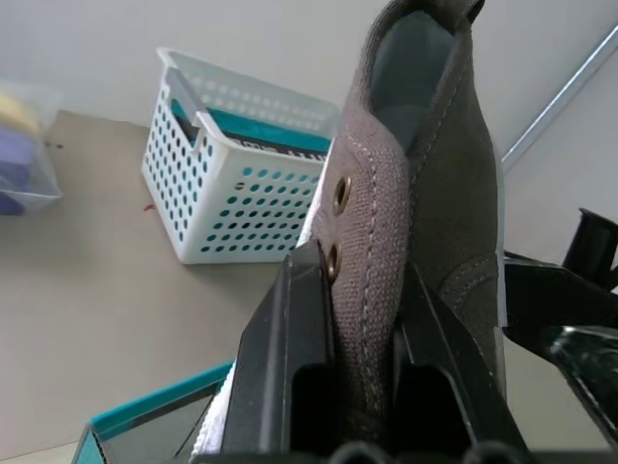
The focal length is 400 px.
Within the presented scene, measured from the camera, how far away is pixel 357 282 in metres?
0.064

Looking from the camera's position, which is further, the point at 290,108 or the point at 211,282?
the point at 290,108

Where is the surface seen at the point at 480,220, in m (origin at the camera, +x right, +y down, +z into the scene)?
(0.045, -0.003, 0.105)

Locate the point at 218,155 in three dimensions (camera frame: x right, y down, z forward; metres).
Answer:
(-0.069, -0.058, 0.303)

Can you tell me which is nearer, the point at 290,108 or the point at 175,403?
the point at 175,403

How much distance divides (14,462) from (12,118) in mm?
273

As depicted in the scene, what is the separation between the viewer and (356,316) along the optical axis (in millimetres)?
63

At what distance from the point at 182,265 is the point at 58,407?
0.159m

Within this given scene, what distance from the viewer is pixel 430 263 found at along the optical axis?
9.7cm

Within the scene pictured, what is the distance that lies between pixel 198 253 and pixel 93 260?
0.085 metres

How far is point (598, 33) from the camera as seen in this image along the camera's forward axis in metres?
0.849

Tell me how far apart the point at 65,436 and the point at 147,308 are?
11.0 centimetres

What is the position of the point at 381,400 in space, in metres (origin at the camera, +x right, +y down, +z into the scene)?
(0.011, 0.026, 0.061)

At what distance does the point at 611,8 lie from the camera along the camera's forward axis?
0.816 metres

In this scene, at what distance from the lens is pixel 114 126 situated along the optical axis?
49.8 cm

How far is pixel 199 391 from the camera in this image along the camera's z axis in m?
0.176

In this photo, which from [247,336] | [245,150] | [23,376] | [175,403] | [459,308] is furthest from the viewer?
[245,150]

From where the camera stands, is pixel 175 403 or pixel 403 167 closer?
pixel 403 167

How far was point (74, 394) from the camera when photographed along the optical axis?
9.22 inches

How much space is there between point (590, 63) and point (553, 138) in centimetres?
17.7

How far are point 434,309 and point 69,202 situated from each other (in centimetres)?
38.4

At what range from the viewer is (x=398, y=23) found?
0.101 m

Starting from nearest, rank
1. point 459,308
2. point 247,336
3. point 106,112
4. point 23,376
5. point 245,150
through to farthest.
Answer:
point 247,336, point 459,308, point 23,376, point 245,150, point 106,112
